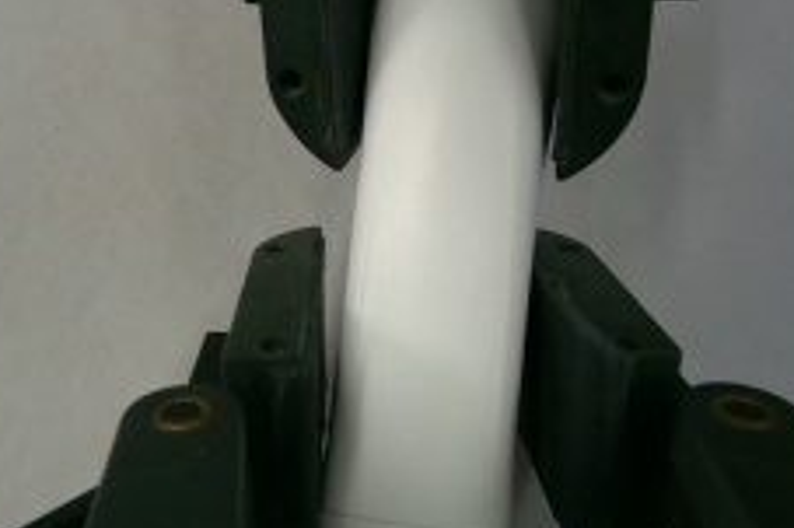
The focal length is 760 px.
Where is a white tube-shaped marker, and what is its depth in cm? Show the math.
Pixel: (417, 494)
Opposite edges: (354, 224), (531, 243)
Span in the image = sqrt((531 - 354)**2 + (243 - 224)**2) = 178 px
Real span ~ 1.8 cm
Depth = focal length * real span / span in the image = 760 * 1.8 / 178 = 7.7 cm
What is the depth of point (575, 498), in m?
0.07
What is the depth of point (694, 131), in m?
0.12
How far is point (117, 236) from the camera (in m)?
0.13
